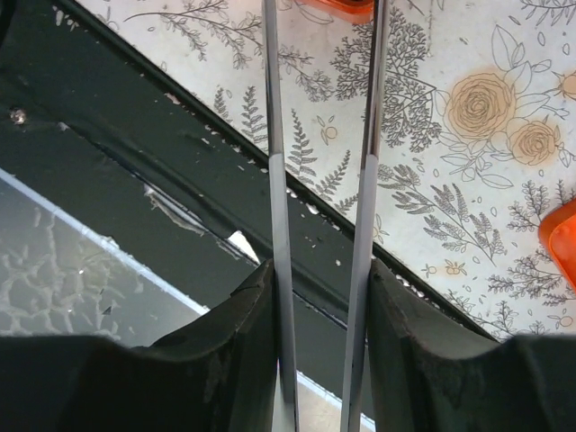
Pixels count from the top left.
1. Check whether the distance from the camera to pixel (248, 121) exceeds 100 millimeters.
yes
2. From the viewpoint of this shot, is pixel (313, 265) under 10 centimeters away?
no
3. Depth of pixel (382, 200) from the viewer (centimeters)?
around 25.5 centimeters
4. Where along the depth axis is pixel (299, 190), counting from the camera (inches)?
around 10.4 inches
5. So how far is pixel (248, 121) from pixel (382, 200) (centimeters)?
around 10.0 centimeters
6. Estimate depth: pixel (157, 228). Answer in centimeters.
around 28.8 centimeters
